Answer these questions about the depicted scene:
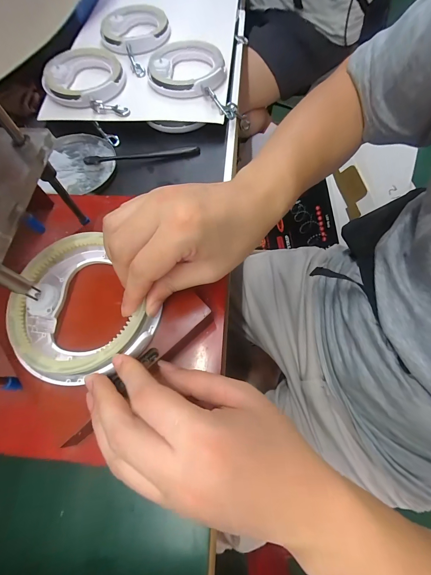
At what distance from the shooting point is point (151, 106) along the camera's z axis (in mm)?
490

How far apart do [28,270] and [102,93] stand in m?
0.34

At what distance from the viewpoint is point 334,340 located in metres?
0.40

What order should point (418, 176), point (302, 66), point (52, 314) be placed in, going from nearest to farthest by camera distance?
point (52, 314) < point (418, 176) < point (302, 66)

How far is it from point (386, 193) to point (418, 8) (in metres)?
0.56

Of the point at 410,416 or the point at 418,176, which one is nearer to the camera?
the point at 410,416

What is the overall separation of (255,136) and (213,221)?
2.979 ft

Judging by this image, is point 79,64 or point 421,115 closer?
point 421,115

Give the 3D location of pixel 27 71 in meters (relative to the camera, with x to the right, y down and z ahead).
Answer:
(-0.346, -0.396, 0.476)

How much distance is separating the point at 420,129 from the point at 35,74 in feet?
2.06

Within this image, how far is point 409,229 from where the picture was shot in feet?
1.08

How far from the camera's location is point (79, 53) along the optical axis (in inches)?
17.68

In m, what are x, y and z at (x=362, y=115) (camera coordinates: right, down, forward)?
(0.154, -0.180, 0.276)

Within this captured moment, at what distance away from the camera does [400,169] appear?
0.67m

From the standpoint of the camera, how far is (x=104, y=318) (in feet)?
0.81

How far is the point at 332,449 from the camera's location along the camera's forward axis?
392 mm

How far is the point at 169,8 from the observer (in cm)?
69.8

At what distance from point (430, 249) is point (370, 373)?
16.2 cm

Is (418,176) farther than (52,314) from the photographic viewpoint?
Yes

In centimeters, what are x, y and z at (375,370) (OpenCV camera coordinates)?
(19.2, 9.9, 32.9)

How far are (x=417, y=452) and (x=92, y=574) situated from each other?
37.1cm

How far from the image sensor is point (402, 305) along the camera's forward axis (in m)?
0.31

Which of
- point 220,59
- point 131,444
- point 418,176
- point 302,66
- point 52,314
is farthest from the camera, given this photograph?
point 302,66
